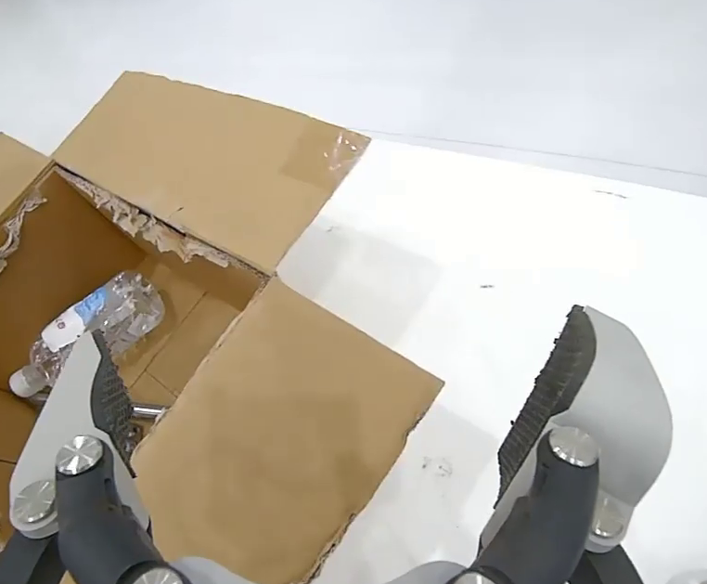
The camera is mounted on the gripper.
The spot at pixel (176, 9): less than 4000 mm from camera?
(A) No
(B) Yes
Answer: (B) Yes
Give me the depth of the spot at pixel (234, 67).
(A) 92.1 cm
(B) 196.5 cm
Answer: (B) 196.5 cm
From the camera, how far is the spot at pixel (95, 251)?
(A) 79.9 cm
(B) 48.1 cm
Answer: (B) 48.1 cm
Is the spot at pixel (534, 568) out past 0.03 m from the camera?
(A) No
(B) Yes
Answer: (B) Yes
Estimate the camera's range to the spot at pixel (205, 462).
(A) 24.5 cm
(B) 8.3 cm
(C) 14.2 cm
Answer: (A) 24.5 cm
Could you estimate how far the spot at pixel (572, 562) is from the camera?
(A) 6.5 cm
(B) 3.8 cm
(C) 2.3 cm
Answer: (A) 6.5 cm
